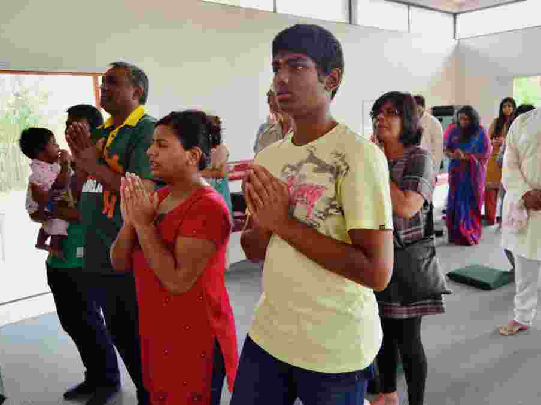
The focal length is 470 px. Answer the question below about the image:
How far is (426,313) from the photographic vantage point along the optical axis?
1.85m

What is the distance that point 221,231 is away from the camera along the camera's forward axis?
4.92ft

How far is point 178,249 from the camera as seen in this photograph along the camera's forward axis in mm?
1458

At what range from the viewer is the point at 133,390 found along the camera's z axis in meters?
2.55

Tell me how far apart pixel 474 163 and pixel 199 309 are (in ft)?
15.2

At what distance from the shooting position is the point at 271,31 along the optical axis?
541cm

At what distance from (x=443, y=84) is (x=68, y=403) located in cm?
776

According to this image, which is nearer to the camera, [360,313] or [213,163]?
[360,313]

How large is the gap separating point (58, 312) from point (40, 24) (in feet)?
8.23

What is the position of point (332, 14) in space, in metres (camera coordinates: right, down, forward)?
(0.85, -2.59, 6.39)

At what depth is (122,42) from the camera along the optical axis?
166 inches

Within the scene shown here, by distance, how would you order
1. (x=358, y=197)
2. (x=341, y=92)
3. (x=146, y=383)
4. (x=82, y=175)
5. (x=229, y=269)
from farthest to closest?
(x=341, y=92) > (x=229, y=269) > (x=82, y=175) > (x=146, y=383) > (x=358, y=197)

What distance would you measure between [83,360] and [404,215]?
187 centimetres

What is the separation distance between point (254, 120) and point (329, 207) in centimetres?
425

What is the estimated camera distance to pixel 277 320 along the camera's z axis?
3.71 feet

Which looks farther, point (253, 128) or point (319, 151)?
point (253, 128)

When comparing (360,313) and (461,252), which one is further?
(461,252)

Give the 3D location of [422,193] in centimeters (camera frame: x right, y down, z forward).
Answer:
(58, -3, 176)

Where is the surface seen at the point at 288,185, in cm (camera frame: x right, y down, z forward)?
(4, -4, 111)

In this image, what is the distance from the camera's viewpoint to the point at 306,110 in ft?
3.59

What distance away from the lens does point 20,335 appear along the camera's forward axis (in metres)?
3.41

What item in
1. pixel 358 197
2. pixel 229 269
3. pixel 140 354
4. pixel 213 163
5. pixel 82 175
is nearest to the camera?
pixel 358 197

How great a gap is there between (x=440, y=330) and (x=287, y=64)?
2593 millimetres
